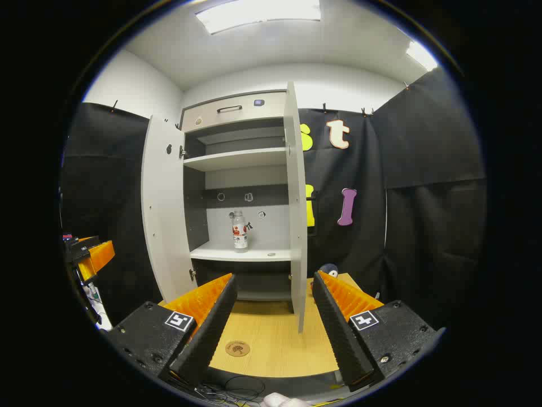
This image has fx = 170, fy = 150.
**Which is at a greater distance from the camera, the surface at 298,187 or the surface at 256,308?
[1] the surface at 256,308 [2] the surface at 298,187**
1

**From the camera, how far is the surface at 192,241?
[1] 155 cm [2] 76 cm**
2

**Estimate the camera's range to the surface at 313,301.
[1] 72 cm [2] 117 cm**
1

